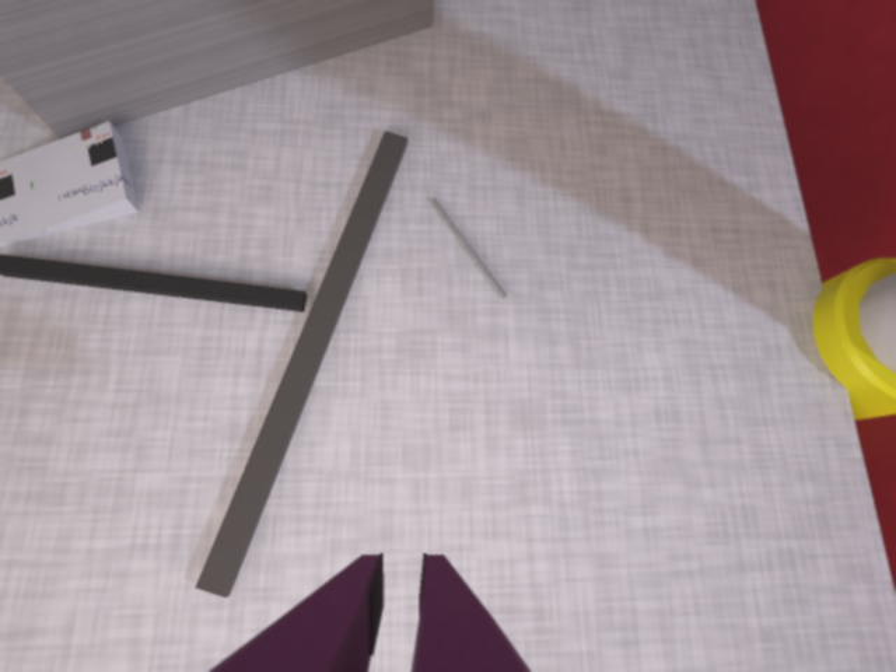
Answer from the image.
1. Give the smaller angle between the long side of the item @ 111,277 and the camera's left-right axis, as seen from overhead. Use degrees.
6
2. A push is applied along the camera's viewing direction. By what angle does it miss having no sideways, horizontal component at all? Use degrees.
18
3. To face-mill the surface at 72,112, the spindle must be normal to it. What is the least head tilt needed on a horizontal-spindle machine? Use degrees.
0
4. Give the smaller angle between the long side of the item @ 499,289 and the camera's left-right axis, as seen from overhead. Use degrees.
56
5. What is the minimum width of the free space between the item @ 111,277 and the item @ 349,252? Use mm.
4
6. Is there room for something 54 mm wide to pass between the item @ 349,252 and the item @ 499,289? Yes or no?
No.
